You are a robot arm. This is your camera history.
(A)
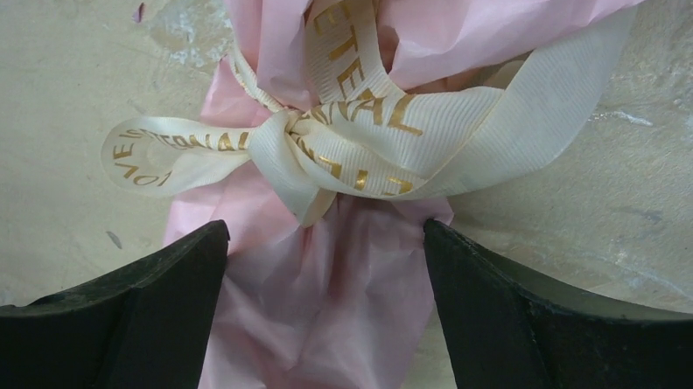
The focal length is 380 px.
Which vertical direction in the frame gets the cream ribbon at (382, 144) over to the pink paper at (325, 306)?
Down.
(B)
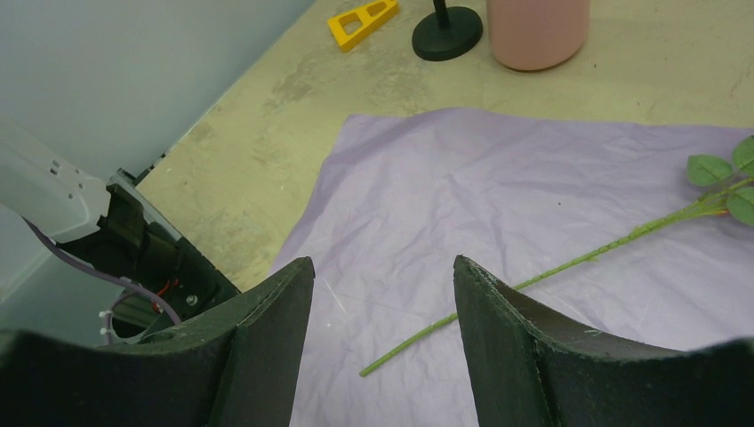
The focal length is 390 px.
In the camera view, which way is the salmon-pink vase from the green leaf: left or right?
Left.
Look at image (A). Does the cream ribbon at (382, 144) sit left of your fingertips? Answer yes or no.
No.
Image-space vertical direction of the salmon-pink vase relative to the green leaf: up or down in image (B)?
Up.
